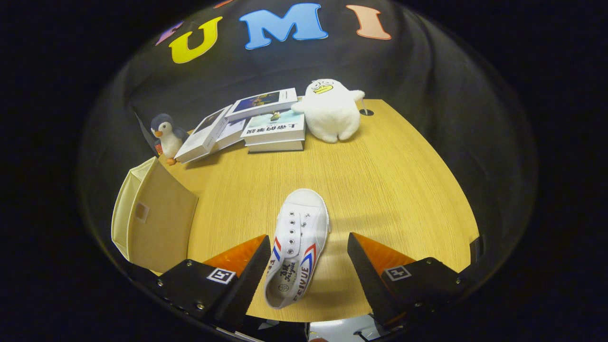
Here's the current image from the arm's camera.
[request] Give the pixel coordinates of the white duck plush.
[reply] (330, 109)
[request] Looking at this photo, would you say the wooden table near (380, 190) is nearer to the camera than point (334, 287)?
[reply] No.
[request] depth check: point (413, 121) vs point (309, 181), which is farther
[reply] point (413, 121)
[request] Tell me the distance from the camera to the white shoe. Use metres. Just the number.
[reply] 0.207
